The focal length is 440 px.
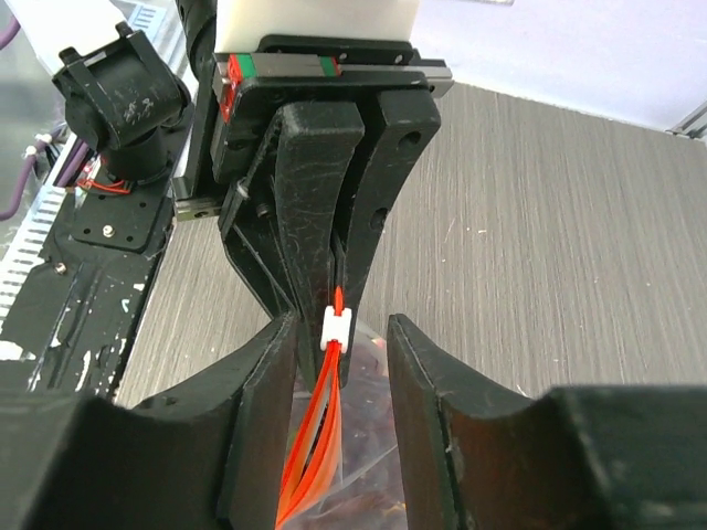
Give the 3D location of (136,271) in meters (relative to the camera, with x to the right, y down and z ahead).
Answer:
(-0.204, 0.001, 0.416)

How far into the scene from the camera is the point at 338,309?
16.5cm

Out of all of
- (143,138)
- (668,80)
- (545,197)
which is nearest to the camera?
(143,138)

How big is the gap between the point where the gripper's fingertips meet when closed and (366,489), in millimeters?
276

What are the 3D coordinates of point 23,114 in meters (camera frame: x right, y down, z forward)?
(-0.354, -0.170, 0.469)

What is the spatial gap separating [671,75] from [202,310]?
71.7cm

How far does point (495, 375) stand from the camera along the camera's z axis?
0.431 metres

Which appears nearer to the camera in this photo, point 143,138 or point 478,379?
point 478,379

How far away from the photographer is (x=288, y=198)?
130 millimetres

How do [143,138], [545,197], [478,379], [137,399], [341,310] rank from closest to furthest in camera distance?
1. [478,379]
2. [341,310]
3. [137,399]
4. [143,138]
5. [545,197]

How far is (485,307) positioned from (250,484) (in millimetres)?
418

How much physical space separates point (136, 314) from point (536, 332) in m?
0.403

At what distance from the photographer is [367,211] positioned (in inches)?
5.92

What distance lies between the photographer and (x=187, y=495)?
5.7 cm

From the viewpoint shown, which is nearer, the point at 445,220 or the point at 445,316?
the point at 445,316

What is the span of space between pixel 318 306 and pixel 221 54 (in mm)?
89

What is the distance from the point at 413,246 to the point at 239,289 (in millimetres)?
192

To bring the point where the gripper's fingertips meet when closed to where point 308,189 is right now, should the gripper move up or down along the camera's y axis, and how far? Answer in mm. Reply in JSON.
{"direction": "up", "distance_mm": 42}

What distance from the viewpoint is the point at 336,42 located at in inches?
4.81

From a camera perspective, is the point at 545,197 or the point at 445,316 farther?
the point at 545,197

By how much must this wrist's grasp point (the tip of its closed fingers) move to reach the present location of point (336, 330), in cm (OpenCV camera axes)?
(-0.2, 0.5, 1.8)

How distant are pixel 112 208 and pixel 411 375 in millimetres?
426

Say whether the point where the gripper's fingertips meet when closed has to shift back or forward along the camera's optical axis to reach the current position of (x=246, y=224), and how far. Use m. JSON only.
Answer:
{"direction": "forward", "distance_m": 0.026}

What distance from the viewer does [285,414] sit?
122 millimetres

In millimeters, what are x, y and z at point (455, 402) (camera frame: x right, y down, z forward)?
(18, 22, 72)

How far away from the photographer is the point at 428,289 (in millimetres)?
460

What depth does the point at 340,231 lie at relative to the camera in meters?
0.154
